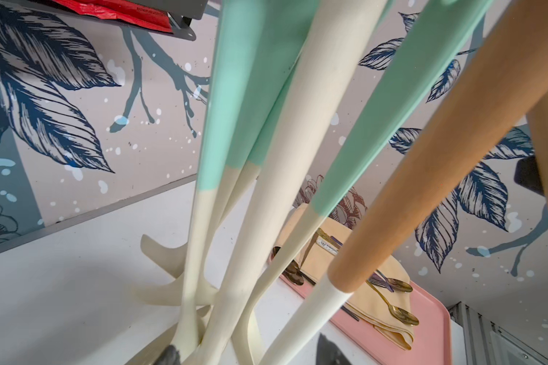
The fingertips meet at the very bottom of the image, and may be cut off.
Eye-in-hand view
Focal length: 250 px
Q1. Does pointing the jaws straight at the mint-green handle at (401, 97) require an upward or a downward shift in the gripper camera image?
A1. up

Q2. left or right of the jaws: the mint-green handle at (401, 97)
A2. right

Q3. How far ahead of the fingertips, along the gripper's axis, is the mint-green handle at (401, 97)?
A3. approx. 41 millimeters

